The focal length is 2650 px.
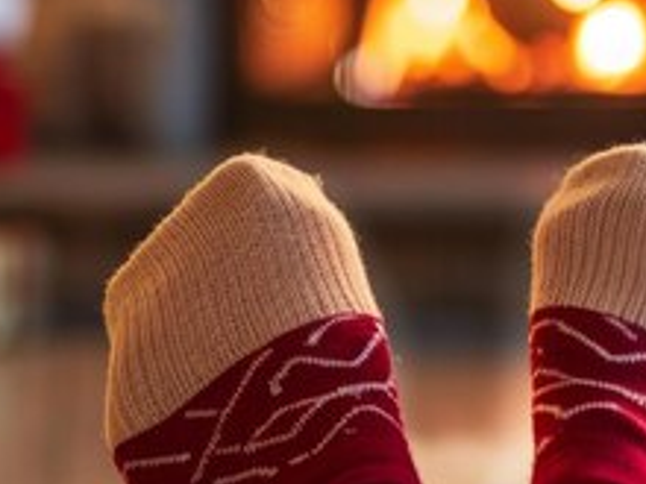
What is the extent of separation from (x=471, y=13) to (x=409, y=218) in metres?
0.46

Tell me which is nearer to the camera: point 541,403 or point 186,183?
point 541,403

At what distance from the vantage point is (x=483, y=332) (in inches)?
132

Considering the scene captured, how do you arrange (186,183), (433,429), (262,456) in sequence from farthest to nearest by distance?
(186,183), (433,429), (262,456)

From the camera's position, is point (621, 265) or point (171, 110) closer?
point (621, 265)

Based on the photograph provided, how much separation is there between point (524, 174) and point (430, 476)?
4.18 feet

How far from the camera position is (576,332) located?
1.26 metres

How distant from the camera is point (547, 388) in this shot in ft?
4.05

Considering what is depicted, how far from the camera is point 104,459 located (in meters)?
2.48

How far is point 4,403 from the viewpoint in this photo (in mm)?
2833

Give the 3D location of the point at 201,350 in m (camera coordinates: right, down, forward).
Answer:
(-0.06, 0.05, 1.24)

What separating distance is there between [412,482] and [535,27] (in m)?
2.53

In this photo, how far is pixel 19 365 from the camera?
3108 mm

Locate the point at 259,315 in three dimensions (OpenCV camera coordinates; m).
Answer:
(-0.03, 0.03, 1.24)

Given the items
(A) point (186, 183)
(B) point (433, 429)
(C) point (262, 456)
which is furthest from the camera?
(A) point (186, 183)

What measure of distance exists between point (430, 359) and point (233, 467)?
76.4 inches

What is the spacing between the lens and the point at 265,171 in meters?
1.28

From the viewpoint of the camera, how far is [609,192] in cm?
128

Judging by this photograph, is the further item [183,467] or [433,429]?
[433,429]

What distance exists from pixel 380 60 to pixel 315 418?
2486 mm

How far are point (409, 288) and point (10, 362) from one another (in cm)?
63

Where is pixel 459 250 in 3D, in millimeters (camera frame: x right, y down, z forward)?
(179, 12, 3522)

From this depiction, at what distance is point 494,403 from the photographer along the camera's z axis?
2.82 meters
